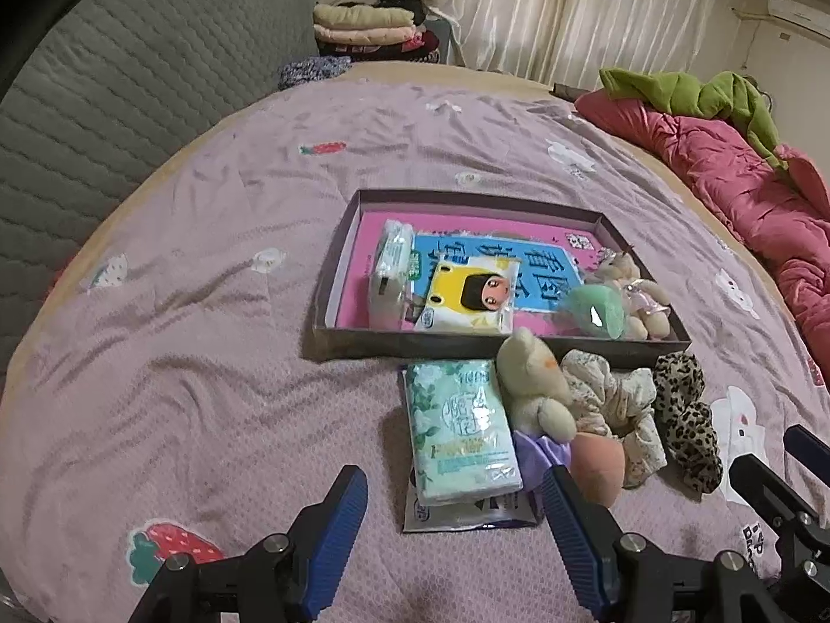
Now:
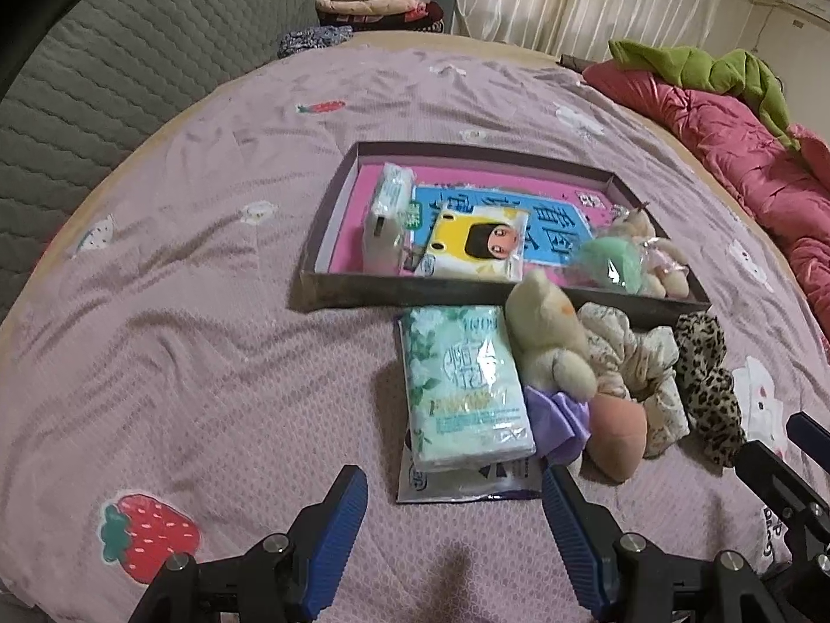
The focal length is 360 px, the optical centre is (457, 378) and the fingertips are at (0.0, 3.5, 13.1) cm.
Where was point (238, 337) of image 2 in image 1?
[257, 384]
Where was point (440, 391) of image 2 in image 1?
[439, 438]
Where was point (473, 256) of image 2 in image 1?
[468, 308]
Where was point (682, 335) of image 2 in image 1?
[660, 375]
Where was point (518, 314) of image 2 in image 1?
[507, 368]
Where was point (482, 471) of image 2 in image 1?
[477, 504]
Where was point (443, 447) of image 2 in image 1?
[443, 485]
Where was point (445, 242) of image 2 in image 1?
[443, 294]
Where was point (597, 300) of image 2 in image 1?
[581, 347]
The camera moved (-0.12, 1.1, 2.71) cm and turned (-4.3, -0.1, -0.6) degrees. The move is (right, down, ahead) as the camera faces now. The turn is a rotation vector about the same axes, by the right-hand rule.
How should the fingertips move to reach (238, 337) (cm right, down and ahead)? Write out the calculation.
Same point in image 1: (257, 384)
Lens distortion: too large to triangulate
Depth by eye ~ 18.7 cm
Right of the camera ~ -13.3 cm
Down from the camera ~ -2.5 cm
From the fingertips = (right, down, depth) - fingertips = (-13.3, -2.5, 18.7) - (0.0, 3.5, 13.1) = (-13.3, -6.0, 5.6) cm
Between the fingers? no
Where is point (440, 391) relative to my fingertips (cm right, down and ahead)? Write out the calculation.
Same point in image 1: (439, 438)
Lens distortion: small
Corrected for the turn = (439, 438) rotated by (4.3, 0.1, 0.6) degrees = (439, 410)
Parallax in y = 410 - 391 = 19 px
Pixels from centre = 410 - 378 = 32 px
Depth = (focal length * move down - pixels from centre * move ahead) / parallax = (360 * 1.1 - 32 * 2.71) / 19 = (396 - 86.72) / 19 = 309.28 / 19 = 16.3 cm
Right of the camera = (x - centre x) * depth / focal length = (440 - 457) * 16.3 / 360 = -0.8 cm
Down from the camera = (y - centre y) * depth / focal length = (391 - 378) * 16.3 / 360 = 0.6 cm
From the fingertips = (right, down, depth) - fingertips = (-0.8, 0.6, 16.3) - (0.0, 3.5, 13.1) = (-0.8, -2.9, 3.2) cm
Between the fingers? no
